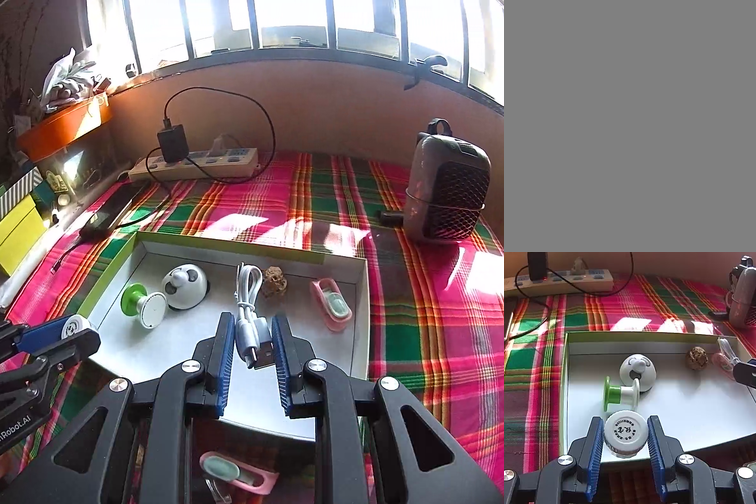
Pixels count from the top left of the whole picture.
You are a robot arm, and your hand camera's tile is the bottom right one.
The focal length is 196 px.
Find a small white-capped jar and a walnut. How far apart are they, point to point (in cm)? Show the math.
Small white-capped jar: at (625, 433), depth ≈ 10.9 cm
Walnut: at (697, 357), depth ≈ 22.5 cm
Difference in the image plane ≈ 10.2 cm
Depth difference = 22.5 - 10.9 = 11.6 cm
Distance = √(difference in the image plane² + depth difference²) = √(10.2² + 11.6²) = 15.4 cm
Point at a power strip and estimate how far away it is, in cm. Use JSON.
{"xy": [553, 283], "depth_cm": 33.4}
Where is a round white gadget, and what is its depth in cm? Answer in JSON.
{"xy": [637, 370], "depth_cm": 20.3}
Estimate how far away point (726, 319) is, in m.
0.366
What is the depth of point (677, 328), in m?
0.307
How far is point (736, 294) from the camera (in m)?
0.308
